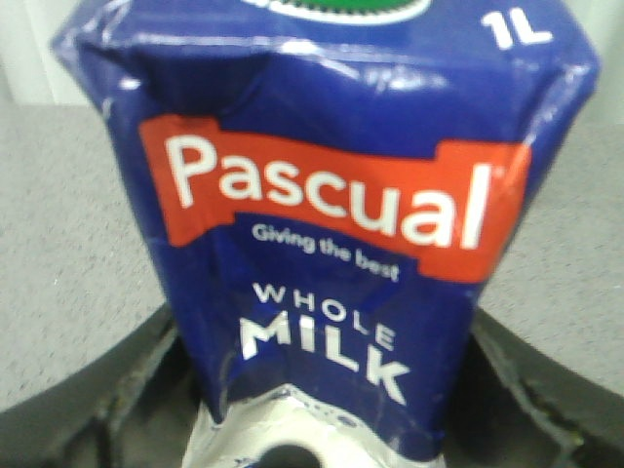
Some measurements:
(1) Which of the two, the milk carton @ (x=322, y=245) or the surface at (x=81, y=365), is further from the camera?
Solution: surface at (x=81, y=365)
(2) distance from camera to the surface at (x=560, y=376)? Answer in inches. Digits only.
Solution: 2.9
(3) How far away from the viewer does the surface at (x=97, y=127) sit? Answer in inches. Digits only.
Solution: 20.0
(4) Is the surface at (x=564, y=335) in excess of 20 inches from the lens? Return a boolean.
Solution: False
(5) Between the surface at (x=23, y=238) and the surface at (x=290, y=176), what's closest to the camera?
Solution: surface at (x=290, y=176)
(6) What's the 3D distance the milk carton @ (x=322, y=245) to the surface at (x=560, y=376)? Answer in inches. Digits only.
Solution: 1.7
